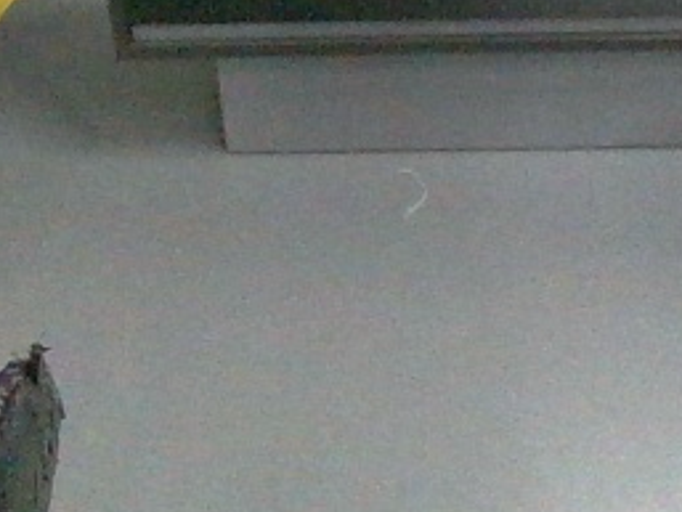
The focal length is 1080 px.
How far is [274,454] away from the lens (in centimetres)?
85.6

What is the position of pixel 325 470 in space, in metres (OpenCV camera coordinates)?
(-0.012, 0.164, 0.842)

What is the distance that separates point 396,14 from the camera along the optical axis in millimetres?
1102

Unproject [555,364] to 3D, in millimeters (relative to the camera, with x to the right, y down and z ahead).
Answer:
(182, 91, 910)

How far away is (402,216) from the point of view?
1102mm

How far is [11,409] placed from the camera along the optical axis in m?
0.093

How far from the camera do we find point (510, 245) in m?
1.044

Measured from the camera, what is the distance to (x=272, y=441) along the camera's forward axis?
2.839ft

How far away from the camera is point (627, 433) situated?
2.787 feet

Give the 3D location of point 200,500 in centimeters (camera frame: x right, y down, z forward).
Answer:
(-10.6, 18.4, 83.7)

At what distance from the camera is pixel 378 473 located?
837 mm

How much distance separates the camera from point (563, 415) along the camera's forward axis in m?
0.868
